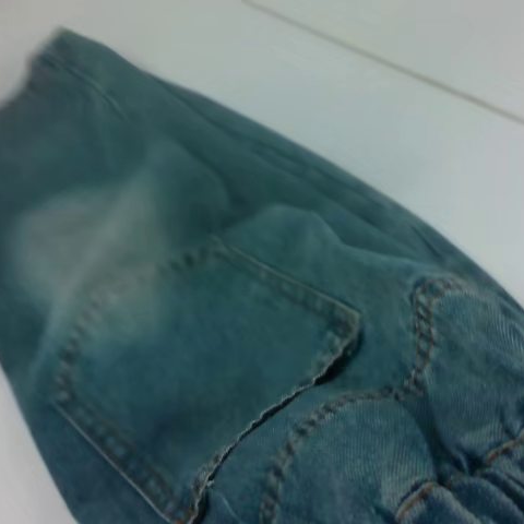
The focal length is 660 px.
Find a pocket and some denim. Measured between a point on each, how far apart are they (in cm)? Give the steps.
Pocket: pixel (183, 352), depth ≈ 34.5 cm
Denim: pixel (235, 338), depth ≈ 34.3 cm
Gap across the image ≈ 2.8 cm
Depth gap = 34.5 - 34.3 = 0.2 cm
Total distance = sqrt(gap across the image^2 + depth gap^2) = sqrt(2.8^2 + 0.2^2) = 2.8 cm
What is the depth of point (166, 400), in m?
0.33
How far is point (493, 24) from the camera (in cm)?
45.1
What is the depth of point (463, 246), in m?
0.36
